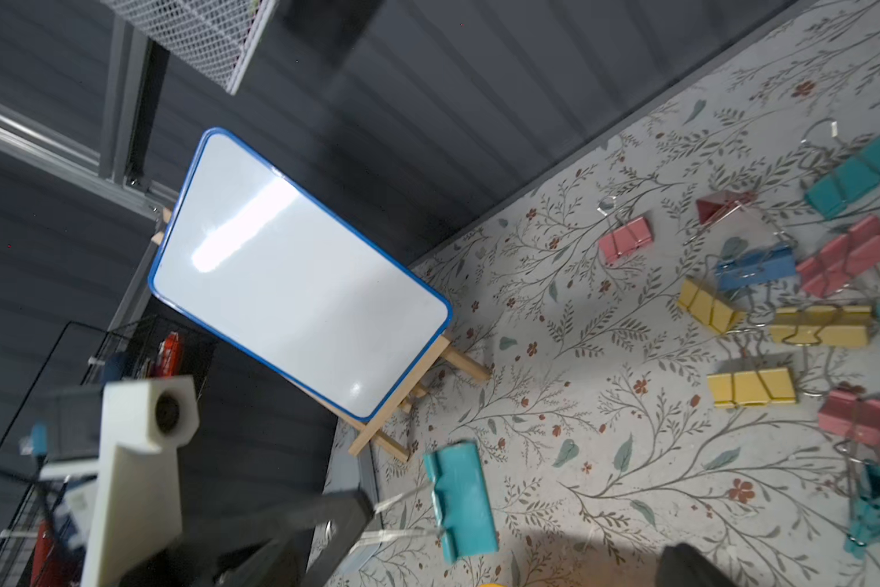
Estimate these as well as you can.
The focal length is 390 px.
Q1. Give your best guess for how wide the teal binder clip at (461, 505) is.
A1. 2.6 centimetres

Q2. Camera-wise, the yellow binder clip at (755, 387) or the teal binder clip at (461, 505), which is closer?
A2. the teal binder clip

